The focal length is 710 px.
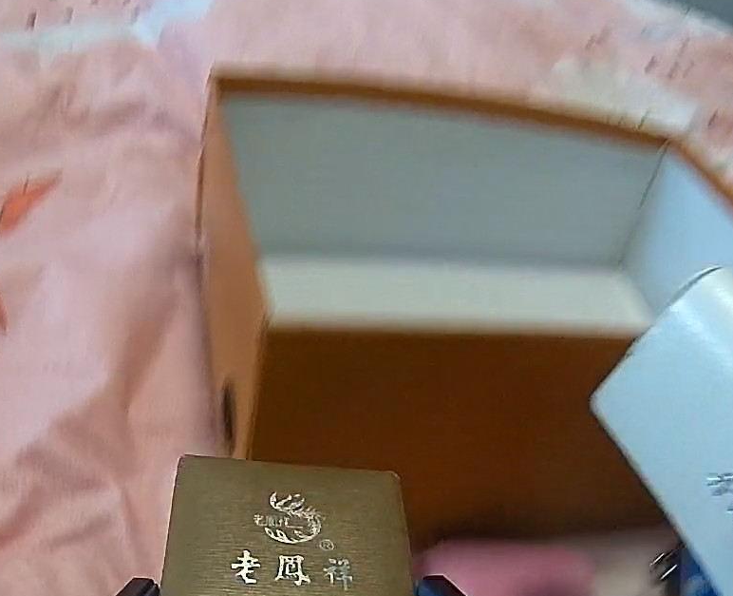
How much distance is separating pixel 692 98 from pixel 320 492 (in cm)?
69.6

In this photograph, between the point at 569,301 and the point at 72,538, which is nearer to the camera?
the point at 72,538

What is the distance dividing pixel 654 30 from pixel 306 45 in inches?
26.07

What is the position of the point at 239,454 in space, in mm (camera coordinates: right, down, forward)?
(-42, 52, 229)

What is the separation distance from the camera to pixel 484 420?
0.232m

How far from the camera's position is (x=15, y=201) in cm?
37.7

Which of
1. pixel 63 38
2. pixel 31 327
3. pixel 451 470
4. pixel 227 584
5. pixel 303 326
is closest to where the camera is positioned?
pixel 227 584

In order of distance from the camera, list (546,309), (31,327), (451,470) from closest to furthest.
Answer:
(451,470) → (31,327) → (546,309)

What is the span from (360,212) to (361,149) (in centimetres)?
4.3

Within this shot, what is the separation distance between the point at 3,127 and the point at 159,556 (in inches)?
12.57

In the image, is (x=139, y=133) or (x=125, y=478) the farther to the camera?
(x=139, y=133)

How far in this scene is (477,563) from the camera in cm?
25.7

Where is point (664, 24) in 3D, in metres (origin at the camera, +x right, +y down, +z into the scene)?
(0.458, -0.433, 0.966)

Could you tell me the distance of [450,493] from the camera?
25.4 cm

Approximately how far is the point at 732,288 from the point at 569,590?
14.1 centimetres

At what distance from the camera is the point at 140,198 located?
0.408 meters

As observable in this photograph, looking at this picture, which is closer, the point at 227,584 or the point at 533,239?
the point at 227,584

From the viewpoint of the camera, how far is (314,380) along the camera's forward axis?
20.4 centimetres

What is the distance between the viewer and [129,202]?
15.80 inches

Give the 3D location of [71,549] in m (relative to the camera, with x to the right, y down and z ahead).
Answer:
(-0.113, 0.094, 0.242)

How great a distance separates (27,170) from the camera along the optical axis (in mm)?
401

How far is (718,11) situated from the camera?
190.9 centimetres

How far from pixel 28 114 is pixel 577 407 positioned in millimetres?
395
